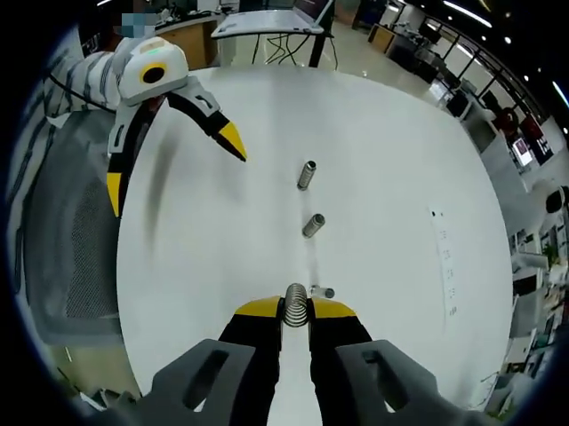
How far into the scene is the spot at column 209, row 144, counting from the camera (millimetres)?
About 283 millimetres.
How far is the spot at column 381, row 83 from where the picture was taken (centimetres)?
I'd estimate 48.3 centimetres.
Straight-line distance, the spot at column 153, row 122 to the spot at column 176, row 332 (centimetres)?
Straight line: 40.3 centimetres.
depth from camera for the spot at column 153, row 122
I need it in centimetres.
Somewhere near 28.7 centimetres.
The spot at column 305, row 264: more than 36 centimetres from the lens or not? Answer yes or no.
No.
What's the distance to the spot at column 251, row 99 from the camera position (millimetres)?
It's 338 millimetres away.
